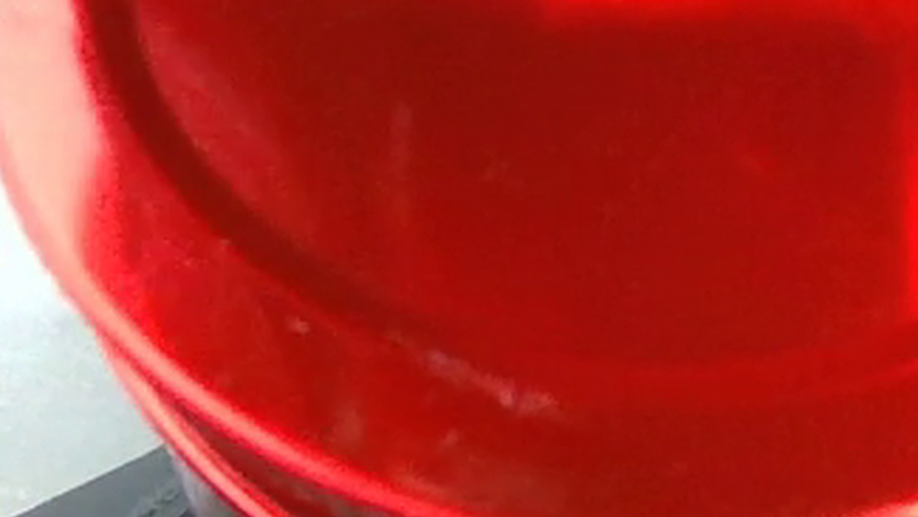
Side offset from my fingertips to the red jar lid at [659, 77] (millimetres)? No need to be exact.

2 mm right

